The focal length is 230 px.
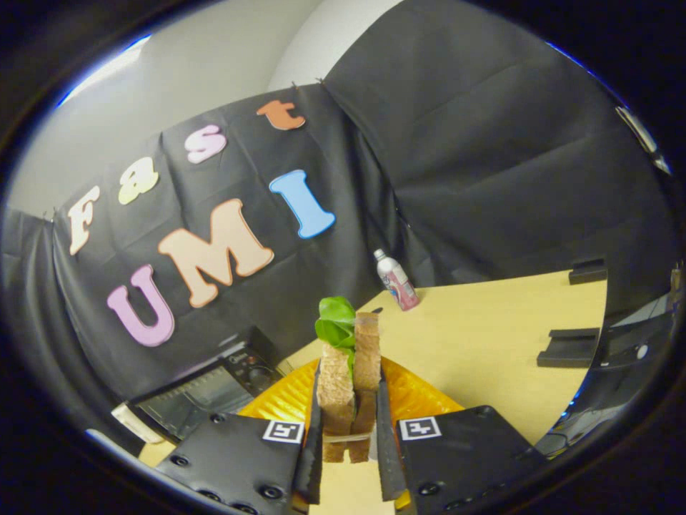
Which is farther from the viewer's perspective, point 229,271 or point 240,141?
point 240,141

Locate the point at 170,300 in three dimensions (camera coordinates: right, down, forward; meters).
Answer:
(-0.618, 0.167, 0.657)

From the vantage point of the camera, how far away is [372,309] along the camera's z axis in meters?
0.801

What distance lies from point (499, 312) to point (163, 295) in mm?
988

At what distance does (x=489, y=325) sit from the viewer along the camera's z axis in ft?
1.127

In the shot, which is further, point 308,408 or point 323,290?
point 323,290

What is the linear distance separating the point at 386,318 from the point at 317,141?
3.031 feet

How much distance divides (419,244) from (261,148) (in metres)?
0.866

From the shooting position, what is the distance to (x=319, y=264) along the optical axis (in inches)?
33.82

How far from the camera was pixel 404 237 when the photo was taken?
102.3 cm

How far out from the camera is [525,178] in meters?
0.508

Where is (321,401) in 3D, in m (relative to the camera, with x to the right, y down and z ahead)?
(-0.010, 0.072, 0.084)

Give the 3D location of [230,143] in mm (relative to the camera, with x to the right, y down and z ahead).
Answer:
(-508, -592, 849)

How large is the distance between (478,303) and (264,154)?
98.9 cm

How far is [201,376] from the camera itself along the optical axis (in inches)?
9.90

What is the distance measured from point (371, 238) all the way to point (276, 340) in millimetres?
580

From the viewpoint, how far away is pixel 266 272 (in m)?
0.789

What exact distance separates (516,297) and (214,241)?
35.57 inches

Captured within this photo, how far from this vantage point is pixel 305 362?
63.2 centimetres

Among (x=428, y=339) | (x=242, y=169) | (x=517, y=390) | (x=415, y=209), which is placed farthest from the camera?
(x=415, y=209)

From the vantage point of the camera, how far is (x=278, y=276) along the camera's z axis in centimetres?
80.1

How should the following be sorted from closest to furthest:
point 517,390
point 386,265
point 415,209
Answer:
1. point 517,390
2. point 386,265
3. point 415,209

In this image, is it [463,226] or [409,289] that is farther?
[463,226]
